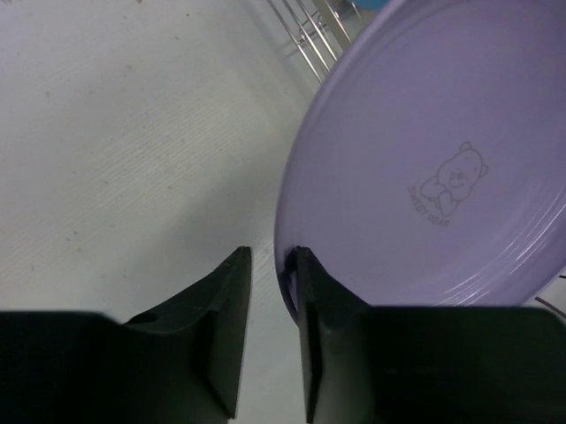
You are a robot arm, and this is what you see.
(1) Does pixel (x=539, y=221) appear closer to the camera than pixel (x=118, y=46) in this picture? (Y/N)
Solution: Y
(2) Between pixel (x=110, y=87) and pixel (x=264, y=227), which is further from where the shot was taken?
Solution: pixel (x=264, y=227)
(3) Quick one: pixel (x=349, y=230) or pixel (x=45, y=243), which is farther out from the camera?
Solution: pixel (x=45, y=243)
(4) Estimate the distance from the camera to pixel (x=161, y=79). Answer in centimeters. Number only.
Solution: 34.0
